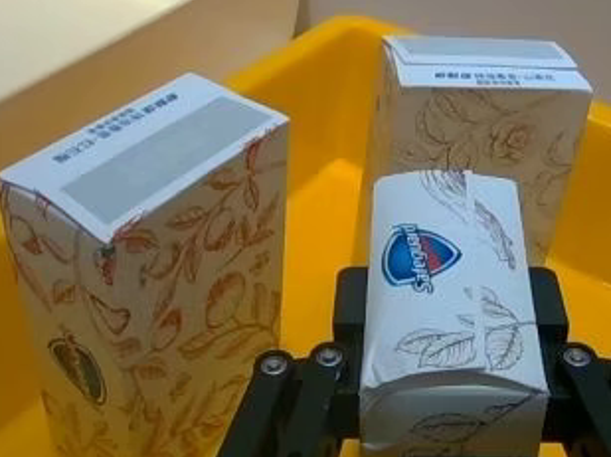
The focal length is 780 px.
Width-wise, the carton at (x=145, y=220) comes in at 7 centimetres.
